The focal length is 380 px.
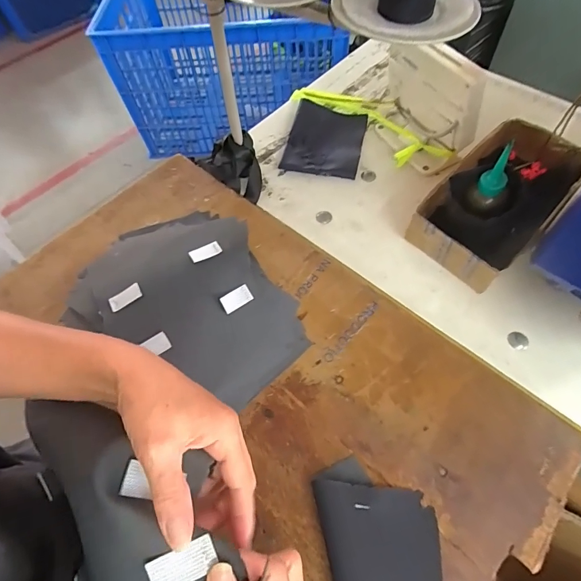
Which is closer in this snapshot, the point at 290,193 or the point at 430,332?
the point at 430,332

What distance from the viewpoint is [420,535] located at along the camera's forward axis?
0.384 meters

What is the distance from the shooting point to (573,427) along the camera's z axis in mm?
430

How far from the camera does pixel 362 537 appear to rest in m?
0.375

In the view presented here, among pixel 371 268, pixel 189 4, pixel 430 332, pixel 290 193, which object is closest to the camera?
pixel 430 332

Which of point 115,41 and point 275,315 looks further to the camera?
point 115,41

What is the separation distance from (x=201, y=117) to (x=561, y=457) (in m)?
1.807

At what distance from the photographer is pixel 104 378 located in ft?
0.801

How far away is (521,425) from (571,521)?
229mm

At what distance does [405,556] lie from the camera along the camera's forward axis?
37.4cm

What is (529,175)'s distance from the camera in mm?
609

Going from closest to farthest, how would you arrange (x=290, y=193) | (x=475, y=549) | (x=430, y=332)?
(x=475, y=549), (x=430, y=332), (x=290, y=193)

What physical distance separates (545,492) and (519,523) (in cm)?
4.5

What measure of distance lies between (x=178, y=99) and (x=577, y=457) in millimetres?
1838

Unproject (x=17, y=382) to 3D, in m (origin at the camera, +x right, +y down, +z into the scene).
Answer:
(-0.185, 0.062, 0.257)

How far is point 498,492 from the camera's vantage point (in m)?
0.401

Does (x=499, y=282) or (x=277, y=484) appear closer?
(x=277, y=484)

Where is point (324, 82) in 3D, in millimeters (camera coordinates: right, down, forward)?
(72, -436, 798)

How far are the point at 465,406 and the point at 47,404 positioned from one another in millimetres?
418

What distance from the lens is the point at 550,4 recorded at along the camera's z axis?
4.244 feet

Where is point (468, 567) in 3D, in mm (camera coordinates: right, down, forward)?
(174, 271, 372)

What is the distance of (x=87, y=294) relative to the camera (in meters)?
0.458

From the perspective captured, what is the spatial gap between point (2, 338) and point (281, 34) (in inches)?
54.05
